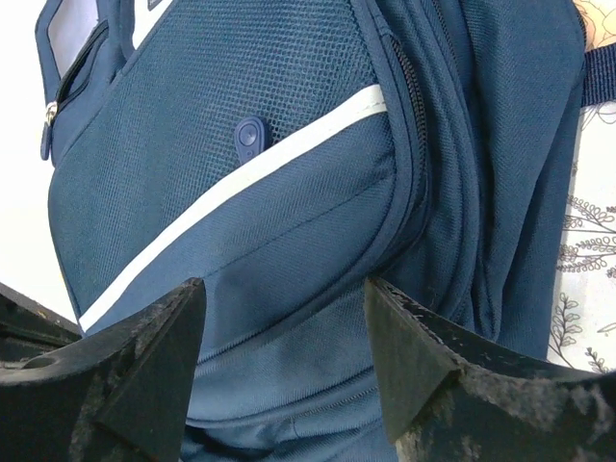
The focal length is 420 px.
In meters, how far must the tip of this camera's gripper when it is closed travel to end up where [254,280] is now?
0.014

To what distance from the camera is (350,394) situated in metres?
0.162

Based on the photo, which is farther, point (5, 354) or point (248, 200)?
point (5, 354)

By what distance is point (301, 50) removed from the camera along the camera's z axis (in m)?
0.142

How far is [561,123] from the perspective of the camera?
179mm

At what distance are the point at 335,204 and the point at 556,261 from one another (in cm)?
10.7

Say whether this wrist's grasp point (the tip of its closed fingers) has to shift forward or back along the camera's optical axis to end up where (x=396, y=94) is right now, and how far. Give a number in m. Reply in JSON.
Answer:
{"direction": "back", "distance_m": 0.020}

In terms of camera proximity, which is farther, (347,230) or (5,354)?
(5,354)

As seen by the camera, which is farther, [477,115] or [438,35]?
[477,115]

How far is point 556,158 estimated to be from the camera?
0.179 metres

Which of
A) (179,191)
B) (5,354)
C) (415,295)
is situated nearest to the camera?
(415,295)

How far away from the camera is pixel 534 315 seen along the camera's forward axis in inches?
6.91

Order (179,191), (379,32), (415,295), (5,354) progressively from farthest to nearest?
(5,354)
(179,191)
(415,295)
(379,32)

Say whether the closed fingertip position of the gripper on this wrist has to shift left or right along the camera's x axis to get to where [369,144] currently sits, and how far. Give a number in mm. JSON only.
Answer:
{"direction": "right", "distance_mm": 28}

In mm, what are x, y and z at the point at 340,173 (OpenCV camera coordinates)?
(10, -19, 138)

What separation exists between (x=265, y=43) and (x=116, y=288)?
14.2 centimetres

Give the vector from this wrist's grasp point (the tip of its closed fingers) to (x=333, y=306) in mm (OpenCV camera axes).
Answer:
(18, 8, 5)

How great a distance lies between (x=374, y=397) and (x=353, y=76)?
12.0cm

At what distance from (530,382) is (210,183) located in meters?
0.140

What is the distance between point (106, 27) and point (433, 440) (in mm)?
286

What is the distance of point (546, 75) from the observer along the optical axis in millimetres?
165

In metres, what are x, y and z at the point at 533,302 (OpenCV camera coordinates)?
(0.093, 0.030, 0.175)

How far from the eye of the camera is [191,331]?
0.391 feet

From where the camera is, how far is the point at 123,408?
71 mm

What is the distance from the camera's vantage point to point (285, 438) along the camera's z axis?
0.194 meters

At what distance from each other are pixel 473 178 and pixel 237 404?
0.436 ft

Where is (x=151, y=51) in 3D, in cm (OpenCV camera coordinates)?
(-7.4, -8.5, 19.3)
